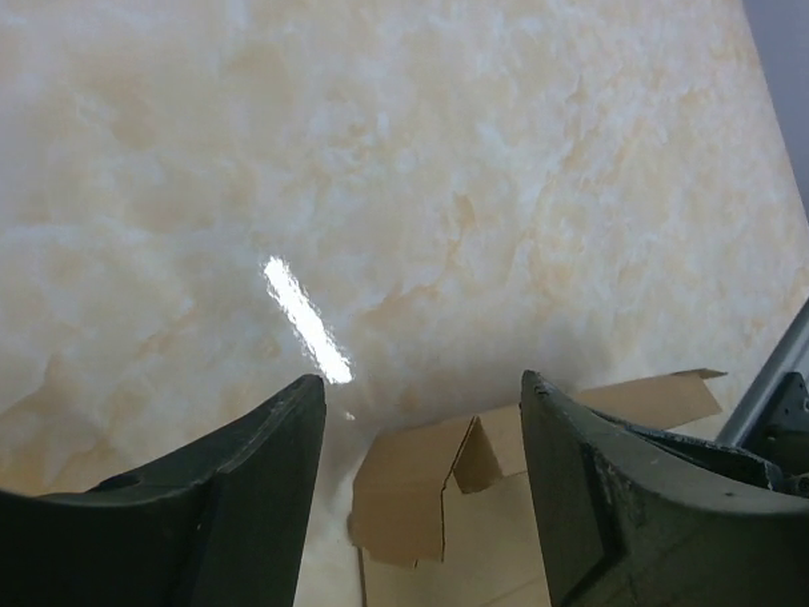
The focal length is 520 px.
Q1. Distance of the paper box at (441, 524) from the lens (inches)? Number only.
A1. 6.8

Q2. what's the side-to-side gap from the fingers to the paper box
[inches] Number only. Use signs: + is right.
A2. 0.3

